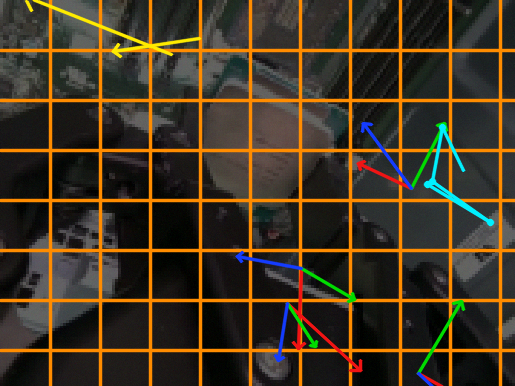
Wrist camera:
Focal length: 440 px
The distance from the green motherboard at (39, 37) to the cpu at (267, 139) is 6.5 inches.
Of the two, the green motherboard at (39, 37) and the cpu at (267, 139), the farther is the green motherboard.
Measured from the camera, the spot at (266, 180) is 6.1 inches away.
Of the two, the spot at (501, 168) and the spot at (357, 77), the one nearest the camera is the spot at (501, 168).
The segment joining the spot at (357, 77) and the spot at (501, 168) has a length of 3.8 inches.
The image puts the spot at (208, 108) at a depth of 5.4 inches.
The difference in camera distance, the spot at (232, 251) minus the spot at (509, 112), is -4.9 inches.
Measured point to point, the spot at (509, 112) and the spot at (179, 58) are 6.6 inches apart.
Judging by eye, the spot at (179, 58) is 9.6 inches from the camera.
